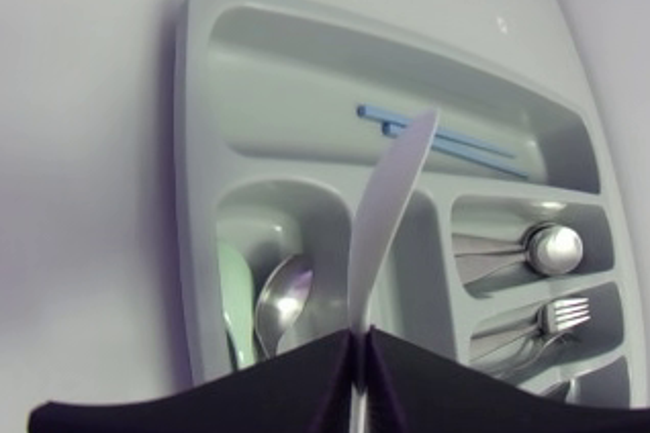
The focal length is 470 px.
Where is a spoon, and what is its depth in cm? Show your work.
Location: (283, 299)
Endpoints: (258, 340), (306, 259)
Size in the image = √((306 − 258)² + (340 − 259)²) = 94 px
Actual size ≈ 4.0 cm
Depth = focal length × actual size ÷ size in the image = 470 × 4.0 ÷ 94 = 20.0 cm
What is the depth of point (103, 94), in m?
0.167
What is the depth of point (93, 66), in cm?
16.5
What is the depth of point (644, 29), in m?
0.565
